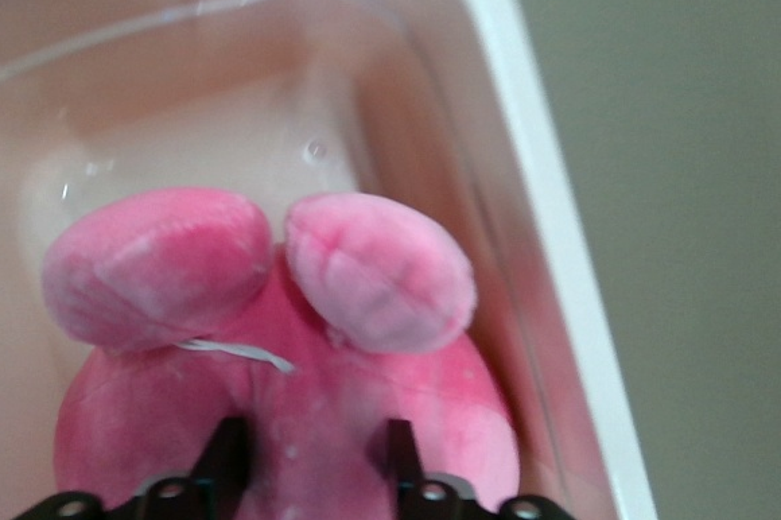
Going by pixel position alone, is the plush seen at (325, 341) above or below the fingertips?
above
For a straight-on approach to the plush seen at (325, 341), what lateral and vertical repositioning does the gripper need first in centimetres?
right by 0.2 cm and up by 3.5 cm
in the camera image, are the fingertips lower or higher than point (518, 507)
higher
